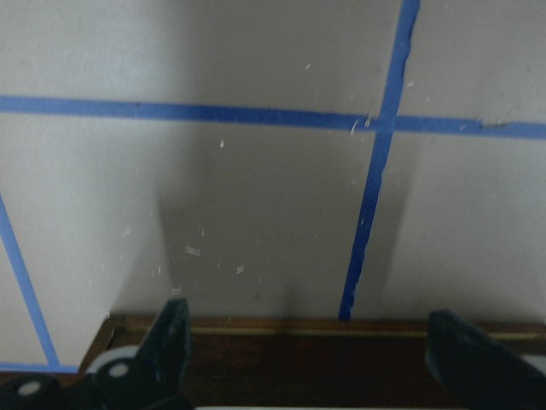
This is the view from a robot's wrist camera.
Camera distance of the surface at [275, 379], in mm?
Estimated at 258 millimeters.
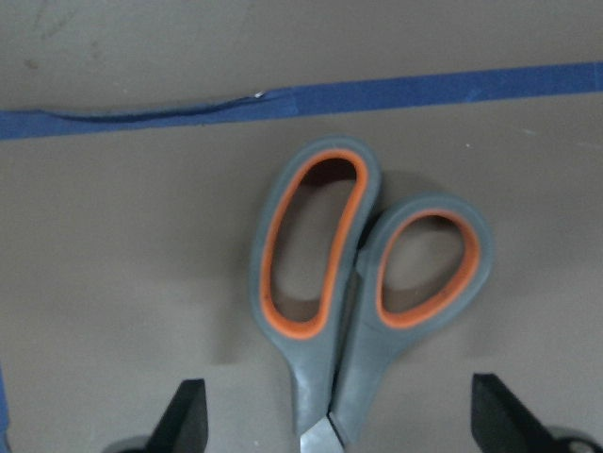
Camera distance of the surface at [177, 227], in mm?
Estimated at 149 millimeters.
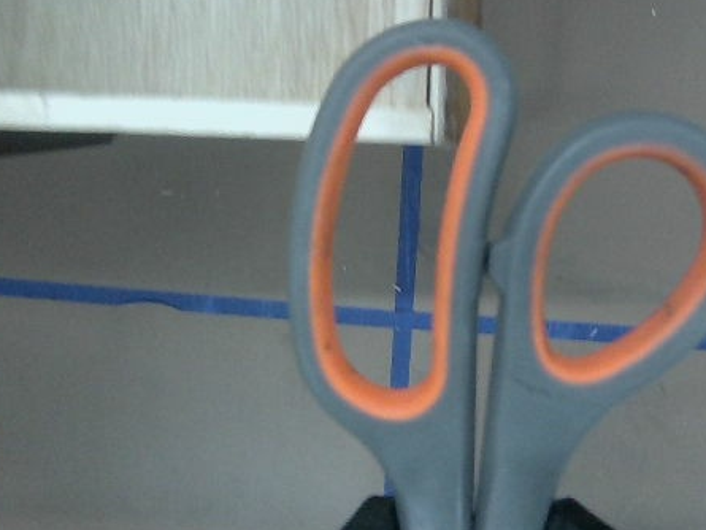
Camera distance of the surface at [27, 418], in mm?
Estimated at 418 millimeters.
